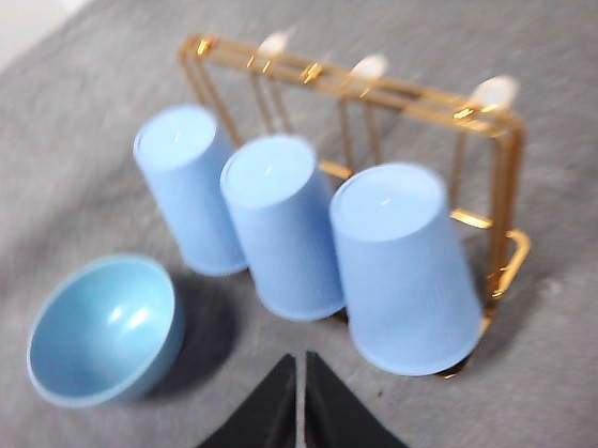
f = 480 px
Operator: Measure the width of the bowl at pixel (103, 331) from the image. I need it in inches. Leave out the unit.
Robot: 4.7
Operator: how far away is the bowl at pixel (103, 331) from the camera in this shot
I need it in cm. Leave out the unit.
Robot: 40.4
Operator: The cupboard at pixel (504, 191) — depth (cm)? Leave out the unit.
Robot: 24.2
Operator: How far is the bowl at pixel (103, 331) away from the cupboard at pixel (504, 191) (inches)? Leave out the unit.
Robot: 12.8
